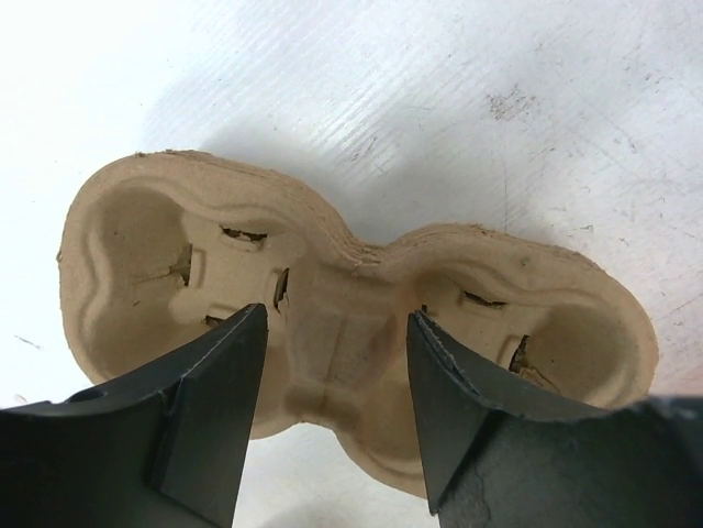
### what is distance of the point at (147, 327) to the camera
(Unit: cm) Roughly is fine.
Maybe 19 centimetres.

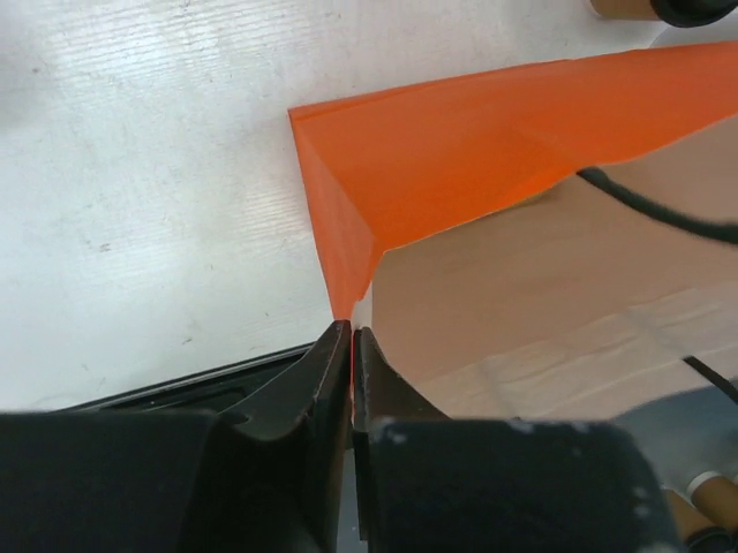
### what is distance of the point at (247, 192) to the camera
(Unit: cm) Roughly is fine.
Maybe 37 centimetres.

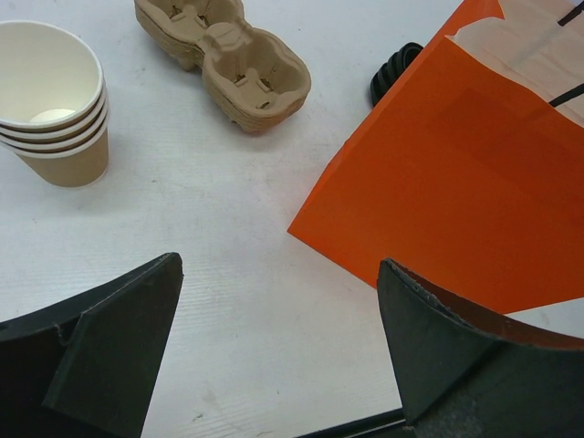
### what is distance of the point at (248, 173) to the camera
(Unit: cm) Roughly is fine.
Maybe 41 centimetres.

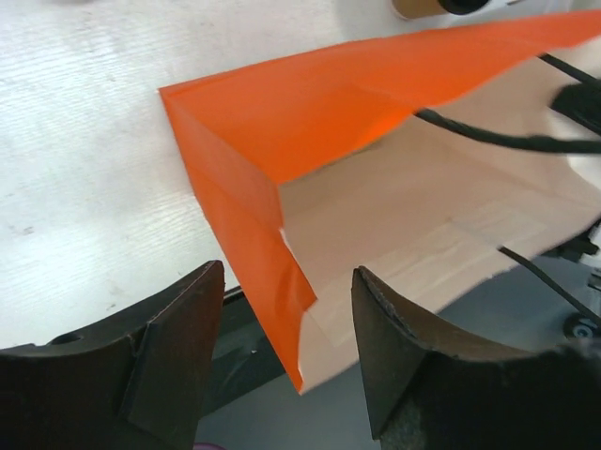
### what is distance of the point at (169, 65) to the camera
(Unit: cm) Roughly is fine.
Maybe 34 centimetres.

